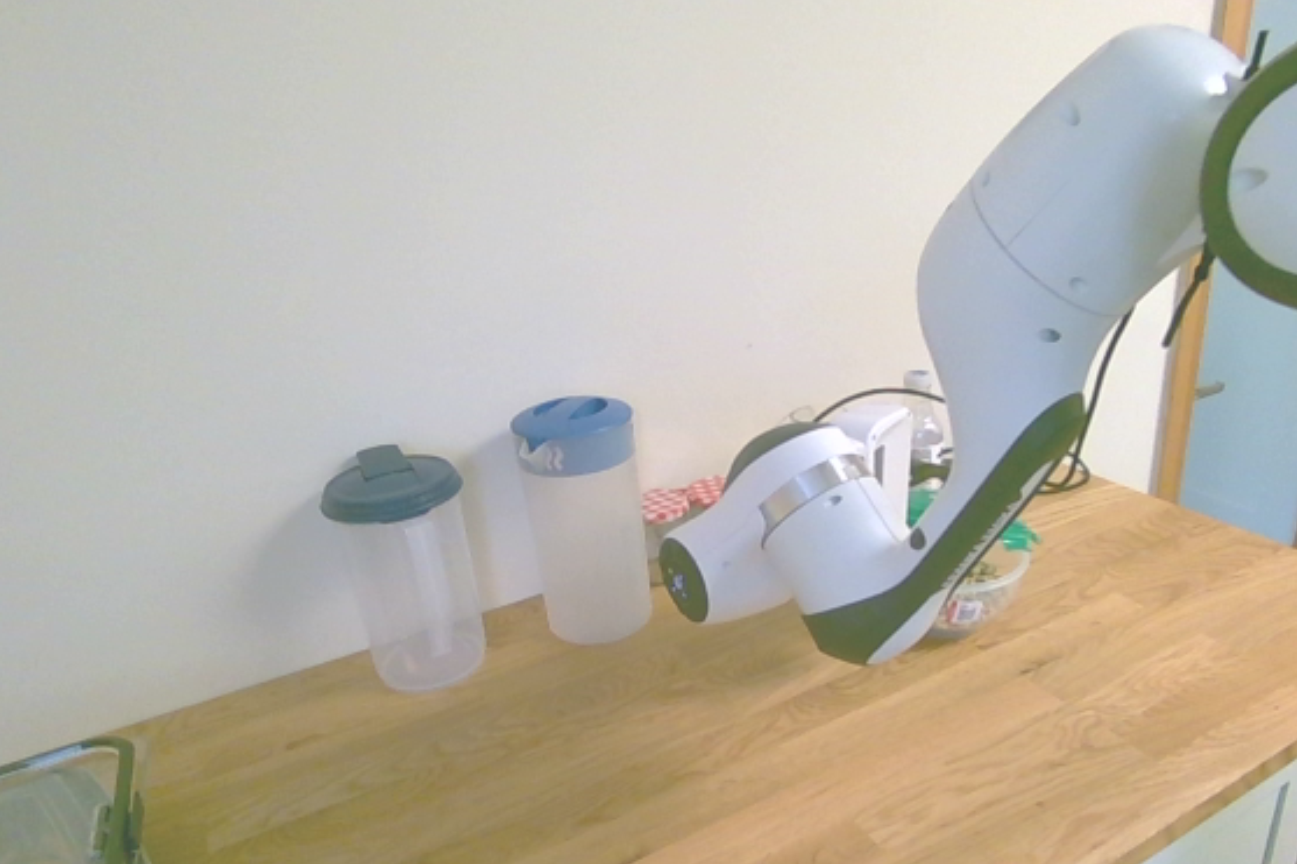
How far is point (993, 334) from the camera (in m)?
0.471
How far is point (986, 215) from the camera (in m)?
0.461
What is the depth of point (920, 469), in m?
0.846
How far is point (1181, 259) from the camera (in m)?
0.438
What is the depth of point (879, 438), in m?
0.777
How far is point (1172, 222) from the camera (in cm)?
41.8
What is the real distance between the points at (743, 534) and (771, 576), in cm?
5.7
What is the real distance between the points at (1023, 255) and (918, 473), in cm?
41.2
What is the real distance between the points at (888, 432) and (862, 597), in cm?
22.5
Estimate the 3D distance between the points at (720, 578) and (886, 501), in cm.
12.9
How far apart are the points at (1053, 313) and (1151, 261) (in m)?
0.048
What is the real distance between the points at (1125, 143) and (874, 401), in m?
0.406
